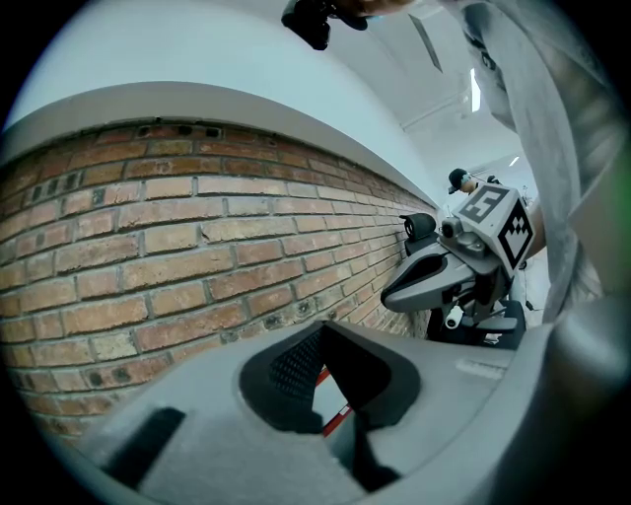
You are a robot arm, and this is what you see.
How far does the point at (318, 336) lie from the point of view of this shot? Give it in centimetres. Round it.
About 10 centimetres from the camera.

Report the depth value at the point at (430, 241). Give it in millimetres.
825 millimetres.

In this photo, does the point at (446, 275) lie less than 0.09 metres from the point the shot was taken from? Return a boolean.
False

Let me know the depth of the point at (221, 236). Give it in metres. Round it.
Roughly 0.29 metres.

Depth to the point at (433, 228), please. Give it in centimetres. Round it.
I'd estimate 84 centimetres.

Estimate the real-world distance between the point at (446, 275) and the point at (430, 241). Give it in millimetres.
approx 923 millimetres

